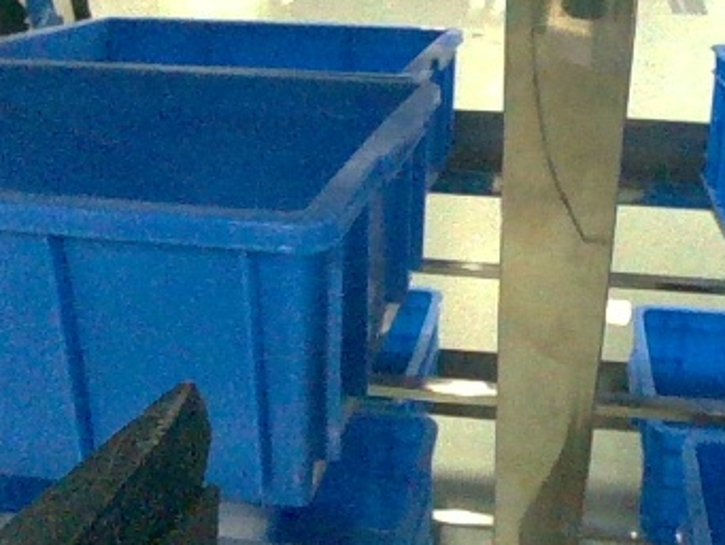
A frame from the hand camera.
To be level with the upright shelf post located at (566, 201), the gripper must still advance 17.3 centimeters.
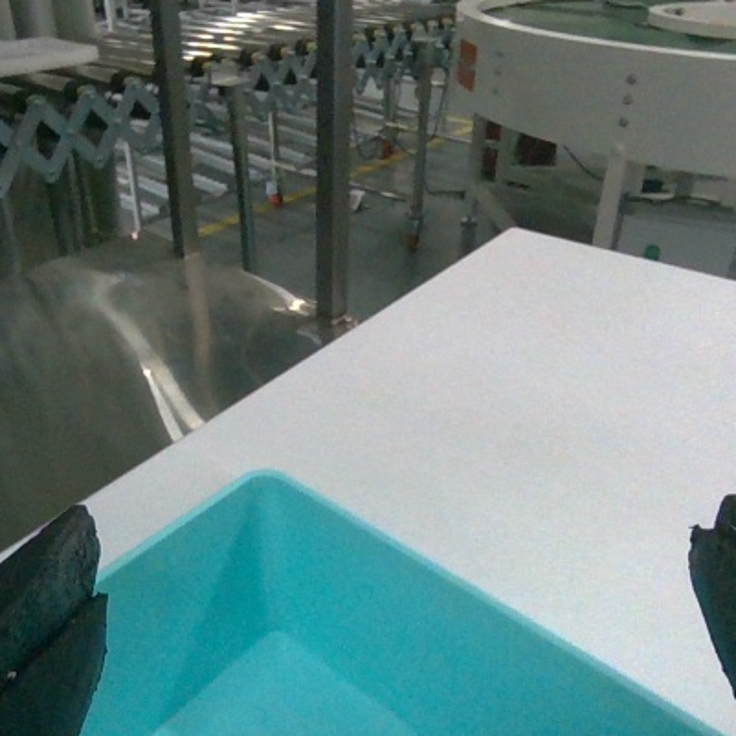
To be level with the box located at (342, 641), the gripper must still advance 15.2 centimeters.
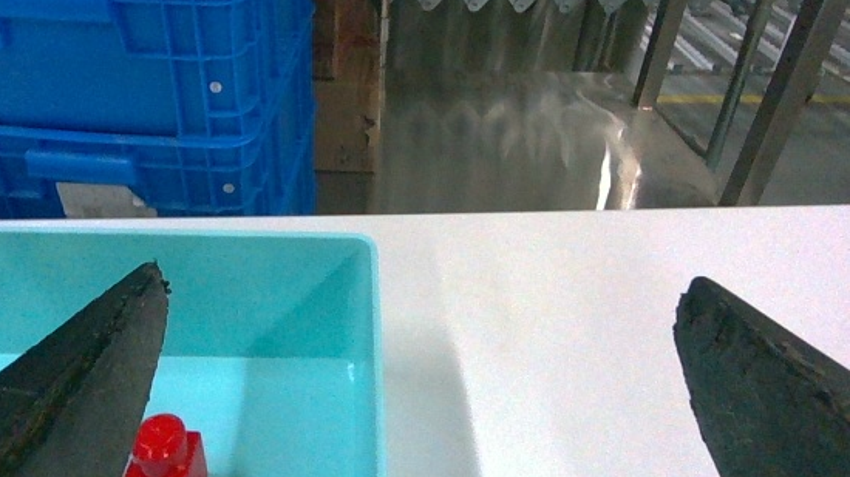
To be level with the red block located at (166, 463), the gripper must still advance 10.1 centimeters.
